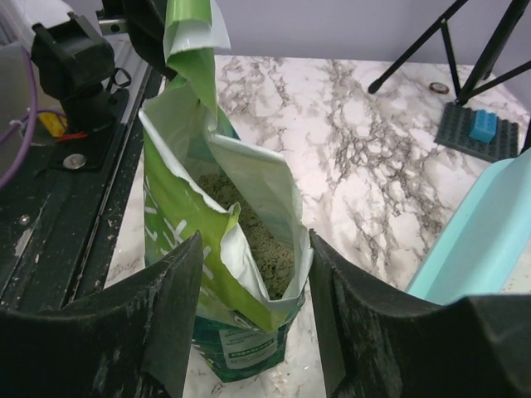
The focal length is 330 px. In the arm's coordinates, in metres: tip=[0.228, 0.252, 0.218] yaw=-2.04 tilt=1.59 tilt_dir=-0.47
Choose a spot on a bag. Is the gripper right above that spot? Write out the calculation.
Bag: pixel (231, 335)
Going straight down, the gripper lands at: (242, 327)
Offset right in the picture ≈ -0.008 m
Offset up in the picture ≈ -0.006 m
Picture right, in the arm's axes = (cos(yaw), sin(yaw)) = (cos(-2.04), sin(-2.04)) = (-0.452, -0.892)
Picture up, in the arm's axes = (-sin(yaw), cos(yaw)) = (0.892, -0.452)
Move = offset right * picture right + offset up * picture up = -0.008 * (-0.452, -0.892) + (-0.006) * (0.892, -0.452) = (-0.002, 0.010) m
Target = tip + move = (0.228, 0.252) + (-0.002, 0.010) = (0.226, 0.262) m
Distance to move = sqrt((-0.002)^2 + 0.010^2) = 0.010 m
Lined up (within 0.02 m)? 0.010 < 0.02, so yes
